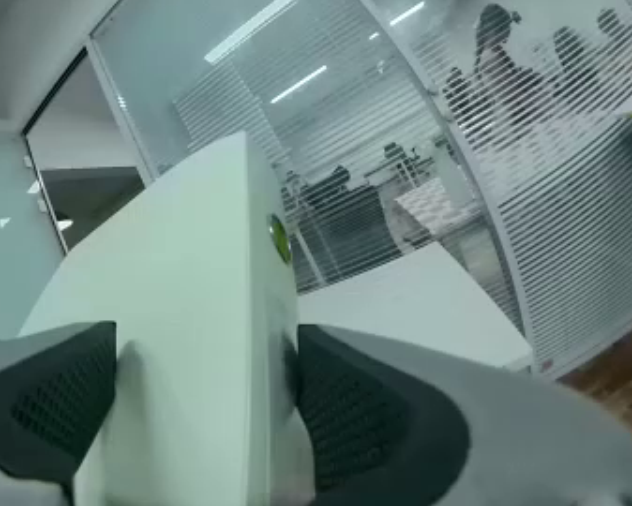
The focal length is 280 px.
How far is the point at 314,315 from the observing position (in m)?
0.831

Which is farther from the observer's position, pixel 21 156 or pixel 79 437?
pixel 21 156

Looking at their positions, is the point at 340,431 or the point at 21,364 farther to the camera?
the point at 340,431

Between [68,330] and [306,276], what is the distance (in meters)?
0.978

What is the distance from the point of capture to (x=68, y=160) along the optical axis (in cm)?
153.1

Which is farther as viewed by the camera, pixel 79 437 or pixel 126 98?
pixel 126 98

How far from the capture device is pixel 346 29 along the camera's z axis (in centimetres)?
76.7

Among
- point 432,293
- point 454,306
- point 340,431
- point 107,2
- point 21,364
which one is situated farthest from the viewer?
point 107,2

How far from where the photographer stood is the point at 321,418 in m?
0.085

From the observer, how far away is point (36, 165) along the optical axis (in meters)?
1.137

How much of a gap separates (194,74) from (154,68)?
20.9 centimetres

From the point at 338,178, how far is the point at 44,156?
6.853 feet

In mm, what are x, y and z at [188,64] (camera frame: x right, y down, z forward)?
(-446, -719, 846)

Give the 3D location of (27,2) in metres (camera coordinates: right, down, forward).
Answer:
(-1.766, -1.624, 0.716)

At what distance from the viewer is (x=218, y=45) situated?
816mm

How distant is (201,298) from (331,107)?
0.906 meters

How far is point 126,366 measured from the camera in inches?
3.41

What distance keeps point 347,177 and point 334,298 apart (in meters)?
0.379

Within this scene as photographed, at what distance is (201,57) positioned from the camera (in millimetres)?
834

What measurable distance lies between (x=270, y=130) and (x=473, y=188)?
0.668 m

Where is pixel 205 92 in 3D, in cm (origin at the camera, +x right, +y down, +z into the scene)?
(-37.9, -59.1, 87.7)

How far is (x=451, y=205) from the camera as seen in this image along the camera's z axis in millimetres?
917

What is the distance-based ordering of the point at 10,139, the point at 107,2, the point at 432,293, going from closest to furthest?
the point at 432,293, the point at 107,2, the point at 10,139
